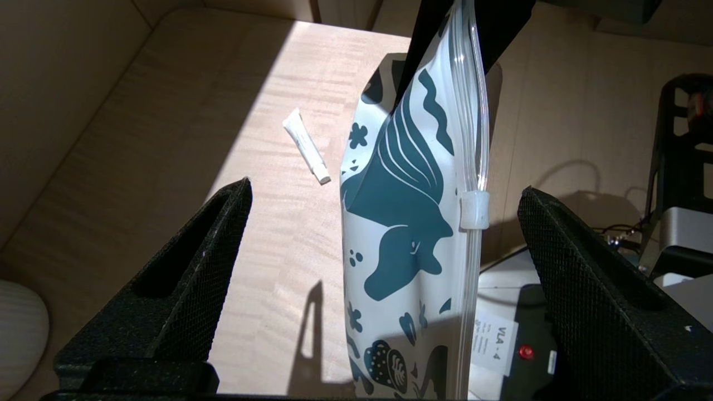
Check whether the distance from the camera to the label at x=498, y=340 exceeds 10 inches. True or false?
true
Which is the far one, point x=509, y=347 or point x=162, y=107?
point x=509, y=347
between point x=595, y=93 and point x=109, y=81 which is further from camera
point x=595, y=93
Could you work out the distance between the label at x=498, y=340 and point x=376, y=242? (Unit: inches)
~26.3 inches
Which of point x=228, y=150 and point x=376, y=242 is at the greater distance from the camera?
point x=228, y=150
From this vantage point, how far off is point x=216, y=28? (Unit: inches)
~14.9 inches
Measure point x=509, y=347 to point x=595, y=93, straight line. (Unit: inches)
~38.1 inches
How far would I have to move to get from point x=216, y=28 to point x=228, y=150 in a straight line? (Unit: inches)
~6.1 inches
